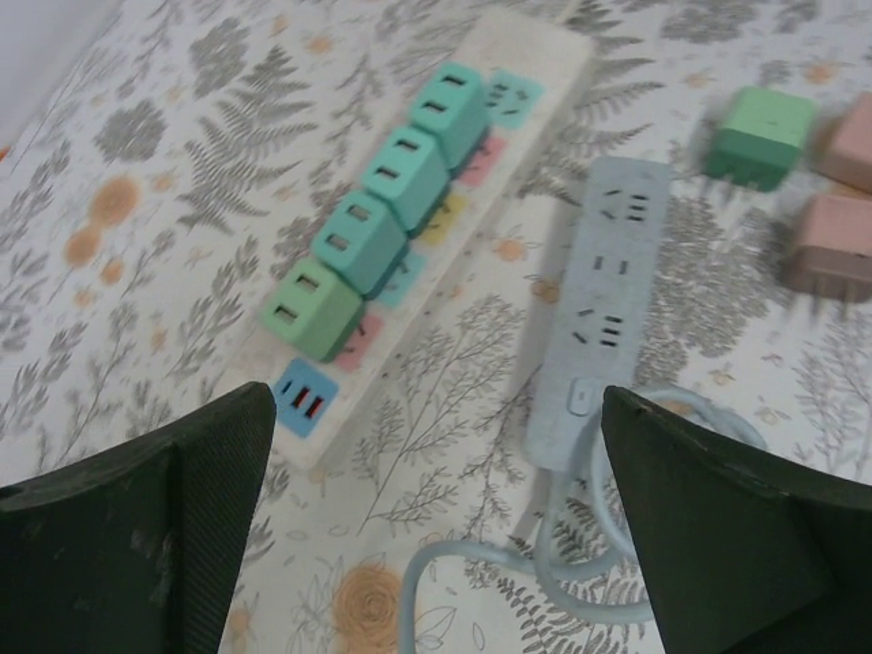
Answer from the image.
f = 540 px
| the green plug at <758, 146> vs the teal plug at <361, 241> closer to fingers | teal plug |
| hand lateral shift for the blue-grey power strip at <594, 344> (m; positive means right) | 0.080 |
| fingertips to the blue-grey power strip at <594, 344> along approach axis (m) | 0.086 |
